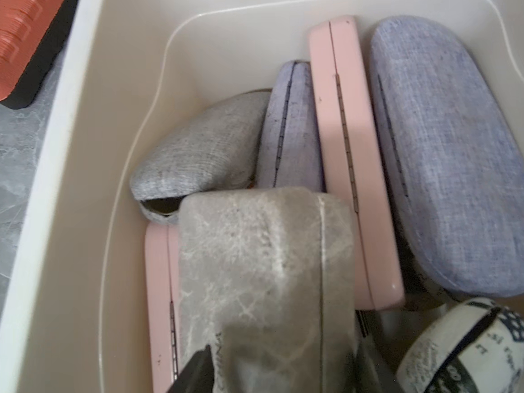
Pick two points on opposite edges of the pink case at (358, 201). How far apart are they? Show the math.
True size ≈ 15.6 cm
Edge pixels: (326, 22), (378, 309)
Apparent size = √((378 - 326)² + (309 - 22)²) = 292 px
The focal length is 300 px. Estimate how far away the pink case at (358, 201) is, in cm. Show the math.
Distance from the camera = focal length · true size / apparent size = 300 · 15.6 / 292 = 16.0 cm
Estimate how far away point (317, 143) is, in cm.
17.0
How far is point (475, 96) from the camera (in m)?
0.162
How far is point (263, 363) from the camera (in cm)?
8.5
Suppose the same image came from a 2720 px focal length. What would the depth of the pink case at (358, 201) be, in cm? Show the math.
Distance from the camera = focal length · true size / apparent size = 2720 · 15.6 / 292 = 145.3 cm
